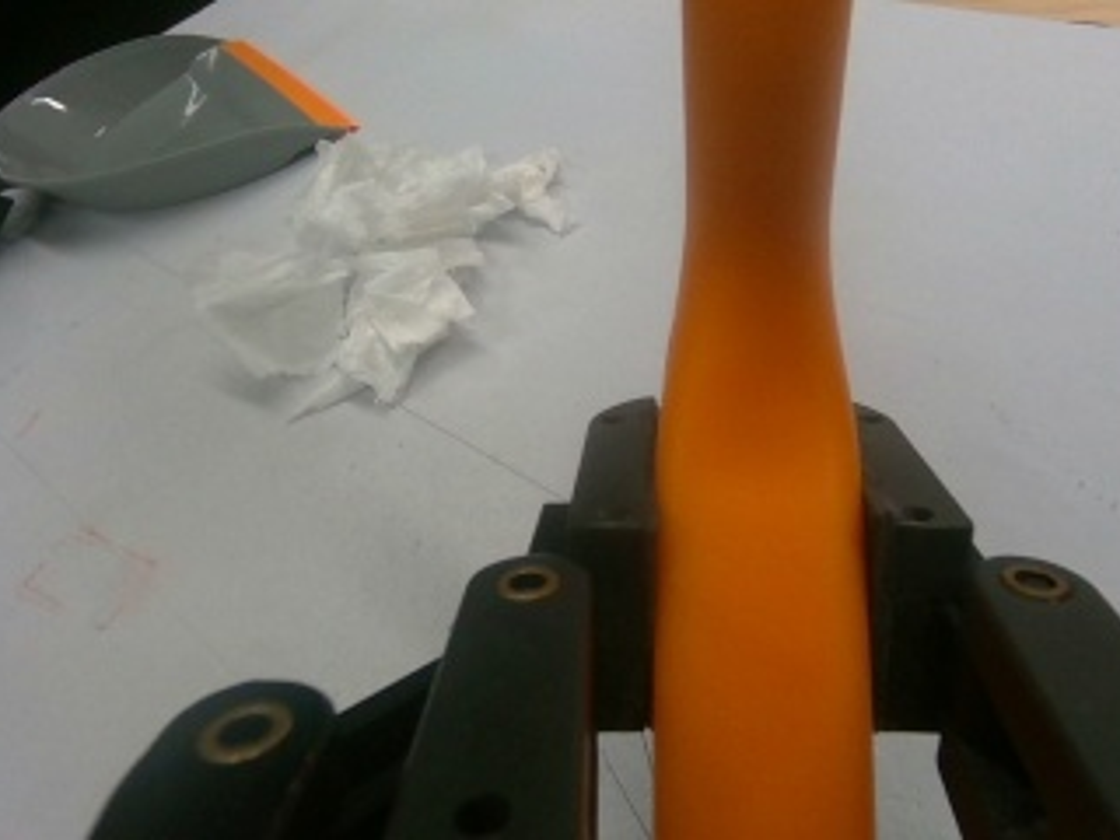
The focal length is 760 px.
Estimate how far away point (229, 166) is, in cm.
36.9
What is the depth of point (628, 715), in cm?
7.9
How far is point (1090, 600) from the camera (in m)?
0.07
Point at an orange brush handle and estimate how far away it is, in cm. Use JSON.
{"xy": [764, 775], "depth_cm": 6.9}
